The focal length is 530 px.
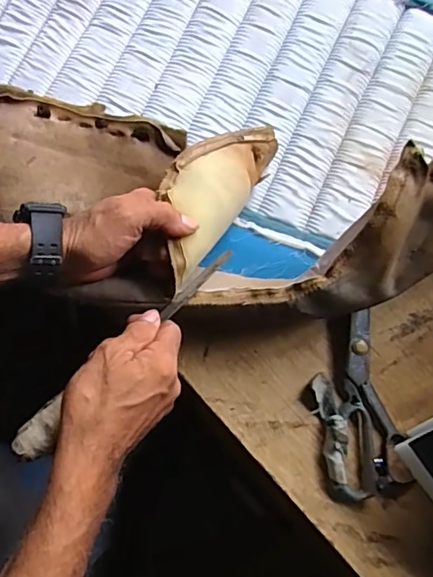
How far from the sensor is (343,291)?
42.2 cm

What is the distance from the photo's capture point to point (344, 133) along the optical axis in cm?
52.7

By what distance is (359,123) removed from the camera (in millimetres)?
529

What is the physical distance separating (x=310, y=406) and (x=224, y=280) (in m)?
0.139

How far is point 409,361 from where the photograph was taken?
1.705 feet

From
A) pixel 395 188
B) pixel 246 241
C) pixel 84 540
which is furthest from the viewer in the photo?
pixel 246 241

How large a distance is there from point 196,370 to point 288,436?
10.3 centimetres

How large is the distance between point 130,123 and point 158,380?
23.4 cm

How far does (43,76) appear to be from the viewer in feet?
1.669

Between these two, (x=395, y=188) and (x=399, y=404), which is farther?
(x=399, y=404)

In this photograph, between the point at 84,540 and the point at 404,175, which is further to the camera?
the point at 404,175

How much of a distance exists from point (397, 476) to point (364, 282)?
7.51 inches

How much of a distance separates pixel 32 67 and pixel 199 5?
0.184 m

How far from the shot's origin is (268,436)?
50.1 centimetres

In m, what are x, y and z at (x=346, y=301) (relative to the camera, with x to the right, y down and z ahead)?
(0.100, 0.009, 0.431)

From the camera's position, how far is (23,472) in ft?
1.779

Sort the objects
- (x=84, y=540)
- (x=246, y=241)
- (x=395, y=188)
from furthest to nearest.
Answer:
(x=246, y=241)
(x=395, y=188)
(x=84, y=540)

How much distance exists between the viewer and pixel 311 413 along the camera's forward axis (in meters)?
0.505

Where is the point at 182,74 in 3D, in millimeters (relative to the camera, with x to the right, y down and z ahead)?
(-36, -218, 523)

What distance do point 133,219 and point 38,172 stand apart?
0.372 ft

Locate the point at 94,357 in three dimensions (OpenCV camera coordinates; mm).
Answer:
(-92, 50, 387)

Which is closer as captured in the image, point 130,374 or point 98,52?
point 130,374

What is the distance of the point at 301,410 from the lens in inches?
19.91
